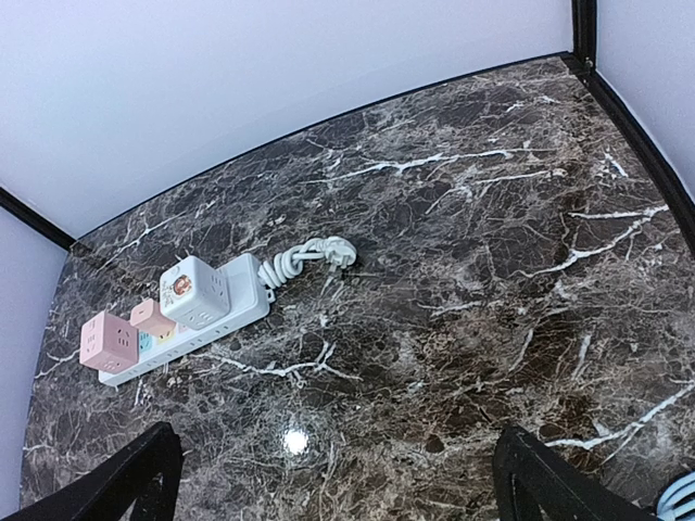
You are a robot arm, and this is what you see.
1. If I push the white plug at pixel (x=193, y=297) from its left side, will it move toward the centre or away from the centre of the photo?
Toward the centre
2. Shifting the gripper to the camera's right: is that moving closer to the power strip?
No
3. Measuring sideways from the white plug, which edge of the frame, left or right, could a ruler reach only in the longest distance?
Right
